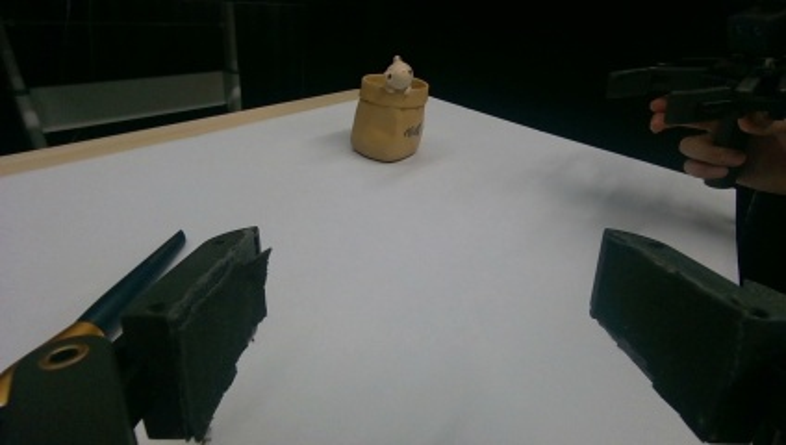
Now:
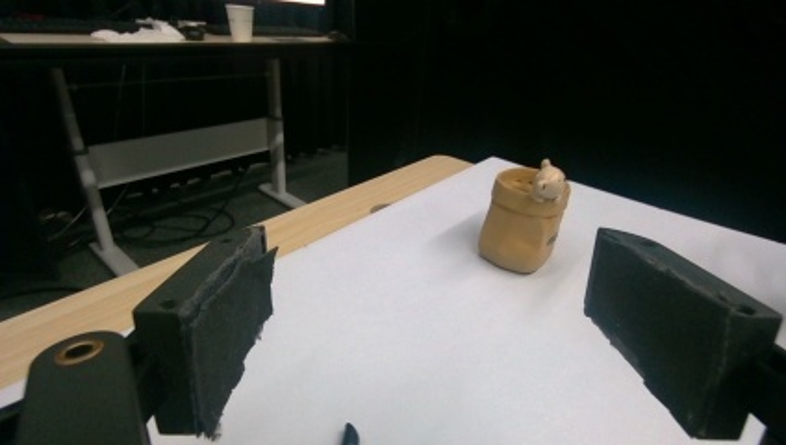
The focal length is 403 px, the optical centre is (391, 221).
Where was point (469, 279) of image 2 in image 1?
[335, 163]
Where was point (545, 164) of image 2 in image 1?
[396, 59]
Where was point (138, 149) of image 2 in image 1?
[86, 94]
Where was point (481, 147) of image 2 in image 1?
hidden
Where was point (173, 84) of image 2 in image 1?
[123, 29]
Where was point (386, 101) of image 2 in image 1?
[340, 54]
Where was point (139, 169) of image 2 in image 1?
[89, 115]
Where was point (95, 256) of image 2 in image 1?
hidden
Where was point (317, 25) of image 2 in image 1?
out of view
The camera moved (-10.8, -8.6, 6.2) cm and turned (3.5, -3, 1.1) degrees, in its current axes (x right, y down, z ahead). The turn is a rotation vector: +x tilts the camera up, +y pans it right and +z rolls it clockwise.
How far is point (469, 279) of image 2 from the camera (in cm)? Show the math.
In image 1: (335, 163)
Lens distortion: small
Corrected for the turn = (335, 163) rotated by (-3.5, 3, -1.1) degrees = (356, 189)
Shift in x = 356 − 469 = -113 px
Pixels from centre = 356 − 391 = -35 px
Depth = (focal length × move right − pixels from centre × move ahead) ÷ shift = (403 × (-10.8) − (-35) × 6.2) ÷ (-113) = (-4352.4 − (-217)) ÷ (-113) = -4135.4 ÷ (-113) = 36.6 cm
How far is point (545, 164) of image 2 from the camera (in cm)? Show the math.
In image 1: (396, 59)
Lens distortion: small
Corrected for the turn = (396, 59) rotated by (-3.5, 3, -1.1) degrees = (414, 86)
Shift in x = 414 − 545 = -131 px
Pixels from centre = 414 − 391 = 23 px
Depth = (focal length × move right − pixels from centre × move ahead) ÷ shift = (403 × (-10.8) − 23 × 6.2) ÷ (-131) = (-4352.4 − 142.6) ÷ (-131) = -4495 ÷ (-131) = 34.3 cm
